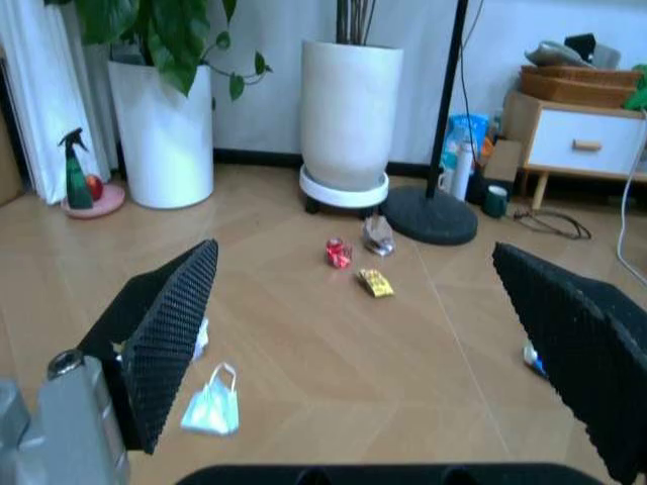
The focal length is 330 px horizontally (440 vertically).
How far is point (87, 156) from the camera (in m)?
1.275
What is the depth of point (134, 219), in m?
1.235
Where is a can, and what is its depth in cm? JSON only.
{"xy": [338, 254], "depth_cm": 109.5}
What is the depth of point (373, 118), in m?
1.217
